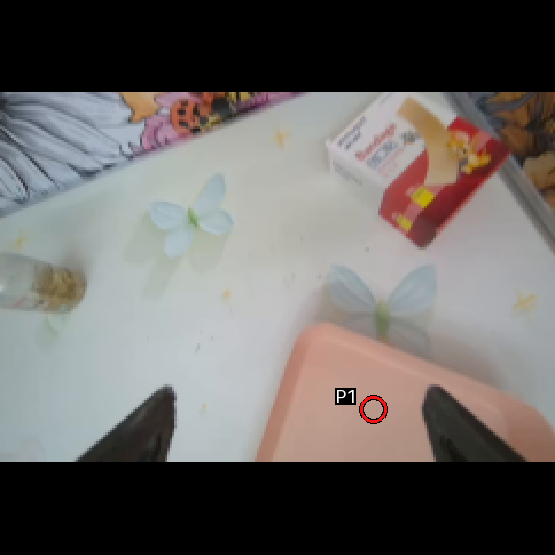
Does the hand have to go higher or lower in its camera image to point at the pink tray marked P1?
down

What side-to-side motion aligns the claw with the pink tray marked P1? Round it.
right: 6 cm

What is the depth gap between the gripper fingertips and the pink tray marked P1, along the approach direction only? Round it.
8 cm

